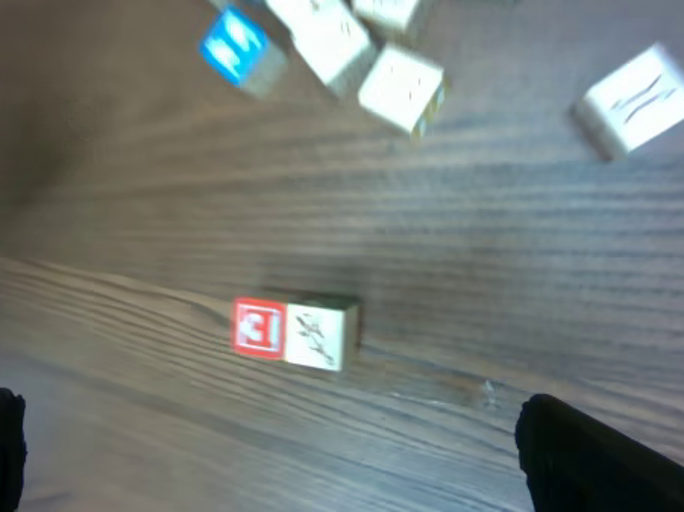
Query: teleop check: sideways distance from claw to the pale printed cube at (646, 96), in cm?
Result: right by 14.0 centimetres
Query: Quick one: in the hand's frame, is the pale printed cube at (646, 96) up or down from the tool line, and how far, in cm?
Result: up by 4.2 centimetres
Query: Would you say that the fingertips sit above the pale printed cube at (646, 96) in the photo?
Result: no
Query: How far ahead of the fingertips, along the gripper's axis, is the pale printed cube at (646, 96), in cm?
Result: ~12.4 centimetres
